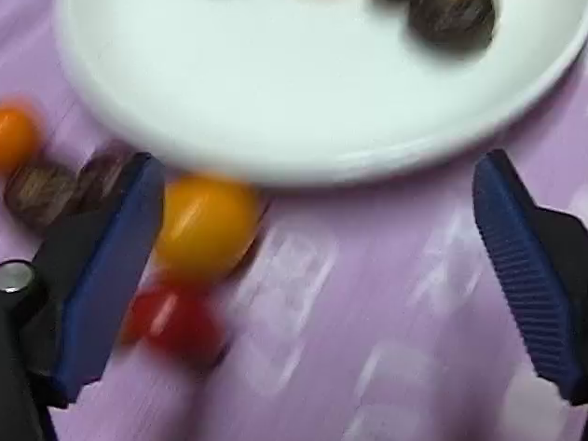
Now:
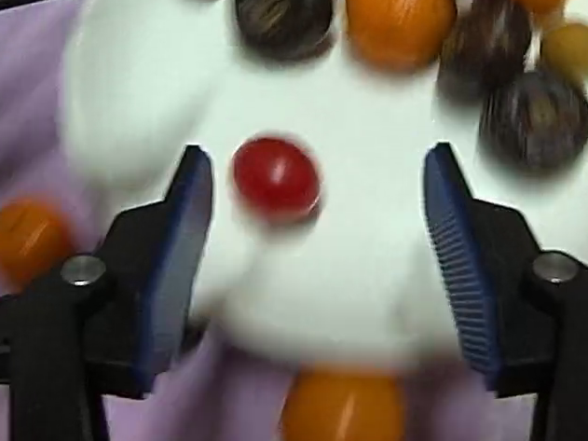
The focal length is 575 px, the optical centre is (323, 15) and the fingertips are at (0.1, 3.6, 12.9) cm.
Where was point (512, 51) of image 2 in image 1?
out of view
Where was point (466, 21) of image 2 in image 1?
out of view
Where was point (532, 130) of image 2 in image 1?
[440, 7]
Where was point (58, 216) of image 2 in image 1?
[33, 117]
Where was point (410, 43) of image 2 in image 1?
out of view
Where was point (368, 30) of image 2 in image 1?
out of view
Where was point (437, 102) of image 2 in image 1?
[369, 1]
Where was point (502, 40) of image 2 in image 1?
out of view
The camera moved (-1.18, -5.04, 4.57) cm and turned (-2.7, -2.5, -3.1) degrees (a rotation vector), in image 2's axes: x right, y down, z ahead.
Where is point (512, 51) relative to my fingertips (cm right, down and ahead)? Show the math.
In image 1: out of view, so can't triangulate
Estimated depth: about 19.2 cm
Right of the camera: about 6.6 cm
Down from the camera: about 1.3 cm
Offset = (right, down, depth) - fingertips = (6.6, 1.3, 19.2) - (0.1, 3.6, 12.9) = (6.5, -2.3, 6.3) cm
Between the fingers? no
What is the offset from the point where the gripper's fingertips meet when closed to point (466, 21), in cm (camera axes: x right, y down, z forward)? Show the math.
In image 1: out of view, so can't triangulate
Estimated depth: about 20.2 cm
Right of the camera = (x - centre x) * depth / focal length = (466 - 323) * 20.2 / 575 = 5.0 cm
Down from the camera = (y - centre y) * depth / focal length = (21 - 15) * 20.2 / 575 = 0.2 cm
Offset = (right, down, depth) - fingertips = (5.0, 0.2, 20.2) - (0.1, 3.6, 12.9) = (4.9, -3.4, 7.3) cm
Between the fingers? no
